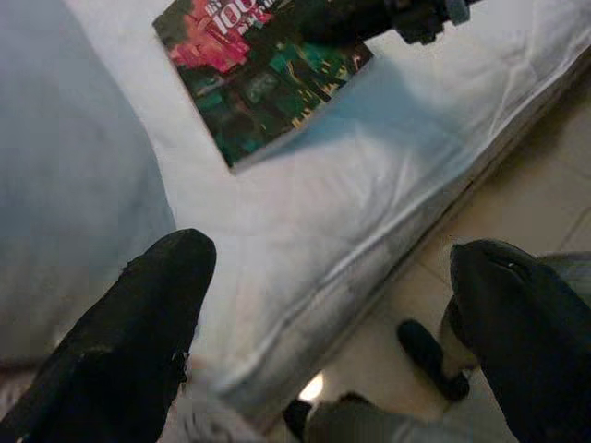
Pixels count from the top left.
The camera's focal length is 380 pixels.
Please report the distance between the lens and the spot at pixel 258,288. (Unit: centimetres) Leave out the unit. 30.5
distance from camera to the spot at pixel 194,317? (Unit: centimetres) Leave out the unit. 8.9
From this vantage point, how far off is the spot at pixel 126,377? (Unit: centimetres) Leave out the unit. 6.2
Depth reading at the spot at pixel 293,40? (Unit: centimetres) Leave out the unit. 32.7
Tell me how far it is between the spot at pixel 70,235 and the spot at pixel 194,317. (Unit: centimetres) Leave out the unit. 11.1
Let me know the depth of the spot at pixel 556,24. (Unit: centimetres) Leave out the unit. 50.1
